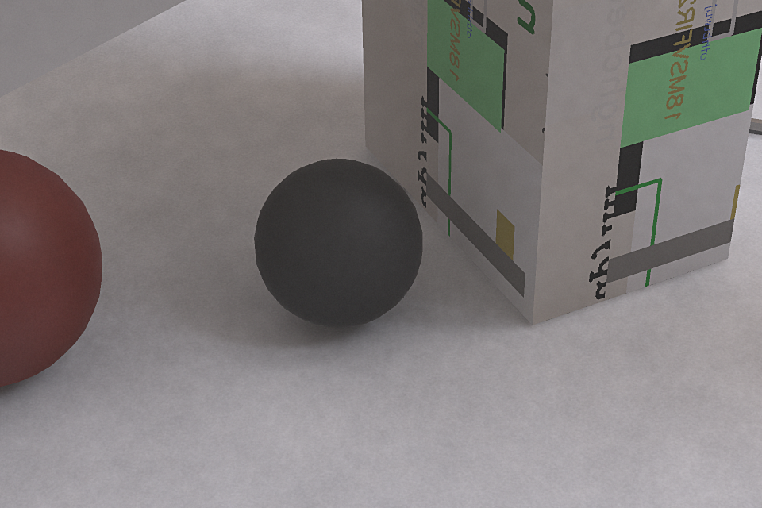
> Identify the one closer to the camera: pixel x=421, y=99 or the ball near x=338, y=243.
ball near x=338, y=243
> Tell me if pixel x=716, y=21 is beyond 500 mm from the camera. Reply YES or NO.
NO
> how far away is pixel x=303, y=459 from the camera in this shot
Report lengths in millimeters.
317
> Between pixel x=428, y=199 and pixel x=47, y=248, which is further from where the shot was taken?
pixel x=428, y=199
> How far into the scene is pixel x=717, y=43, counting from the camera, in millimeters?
329
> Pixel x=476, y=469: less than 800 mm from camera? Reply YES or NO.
YES
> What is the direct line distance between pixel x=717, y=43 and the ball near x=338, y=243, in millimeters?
103
